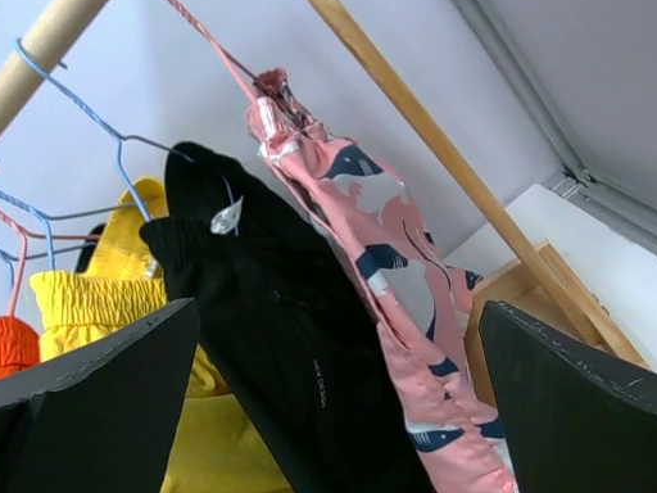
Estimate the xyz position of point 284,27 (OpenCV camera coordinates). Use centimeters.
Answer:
(-5.5, -26.9, 63.4)

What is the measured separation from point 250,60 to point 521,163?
0.412 meters

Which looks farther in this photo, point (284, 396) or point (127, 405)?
point (284, 396)

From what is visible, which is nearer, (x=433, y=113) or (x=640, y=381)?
(x=640, y=381)

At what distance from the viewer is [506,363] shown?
13.1cm

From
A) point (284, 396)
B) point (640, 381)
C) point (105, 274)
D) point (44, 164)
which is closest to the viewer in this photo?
point (640, 381)

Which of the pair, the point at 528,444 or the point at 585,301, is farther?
the point at 585,301

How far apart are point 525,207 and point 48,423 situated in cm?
78.2

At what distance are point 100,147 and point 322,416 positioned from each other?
507 mm

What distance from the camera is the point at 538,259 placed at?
0.455 metres

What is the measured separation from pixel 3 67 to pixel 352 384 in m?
0.358

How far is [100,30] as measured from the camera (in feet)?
1.989

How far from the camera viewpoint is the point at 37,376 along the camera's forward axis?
3.55 inches

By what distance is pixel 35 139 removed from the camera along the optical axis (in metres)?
0.644

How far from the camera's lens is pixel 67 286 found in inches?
14.50

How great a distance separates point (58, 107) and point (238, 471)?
0.507m

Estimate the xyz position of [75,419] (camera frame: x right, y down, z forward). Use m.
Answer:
(-0.044, 0.030, 0.085)

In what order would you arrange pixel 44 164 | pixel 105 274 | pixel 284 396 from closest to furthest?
pixel 284 396 < pixel 105 274 < pixel 44 164

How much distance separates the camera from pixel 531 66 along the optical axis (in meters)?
0.659

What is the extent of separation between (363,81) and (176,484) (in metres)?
0.532

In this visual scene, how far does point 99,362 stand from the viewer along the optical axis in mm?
98

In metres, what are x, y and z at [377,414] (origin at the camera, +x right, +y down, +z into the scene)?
(0.034, 0.119, 0.351)

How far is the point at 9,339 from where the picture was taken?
1.103 feet
